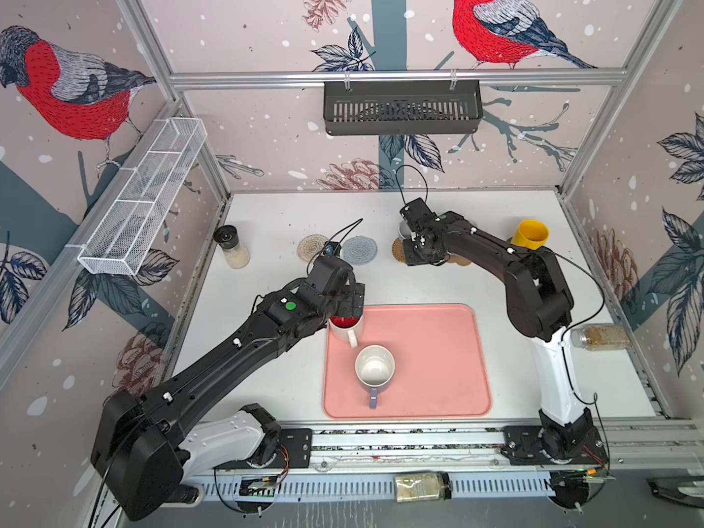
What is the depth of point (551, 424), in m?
0.659
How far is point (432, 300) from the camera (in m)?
0.974
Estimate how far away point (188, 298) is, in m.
1.037
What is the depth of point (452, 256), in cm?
71.3
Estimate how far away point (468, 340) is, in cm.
89.8
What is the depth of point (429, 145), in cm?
115.2
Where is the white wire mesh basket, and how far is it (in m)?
(180, 139), 0.938 m
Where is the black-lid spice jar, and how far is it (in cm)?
(226, 237), 97.4 cm
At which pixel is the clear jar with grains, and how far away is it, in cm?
(605, 337), 85.0 cm
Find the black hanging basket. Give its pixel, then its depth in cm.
(400, 109), 107.3 cm
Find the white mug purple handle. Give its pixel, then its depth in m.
(374, 366), 0.846 m
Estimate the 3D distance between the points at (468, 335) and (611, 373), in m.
0.339
